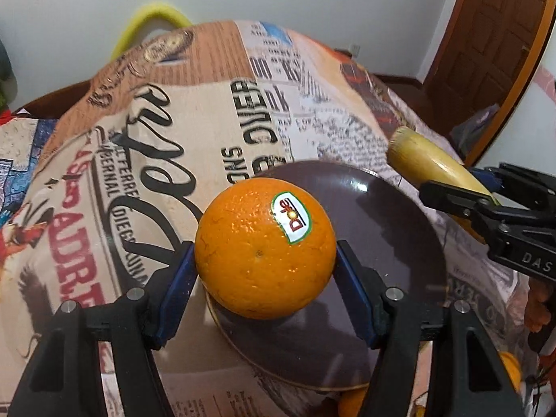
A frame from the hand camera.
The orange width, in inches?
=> About 2.4 inches
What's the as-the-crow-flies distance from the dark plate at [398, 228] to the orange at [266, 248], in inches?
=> About 6.2 inches
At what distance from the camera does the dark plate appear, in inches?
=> About 7.6 inches
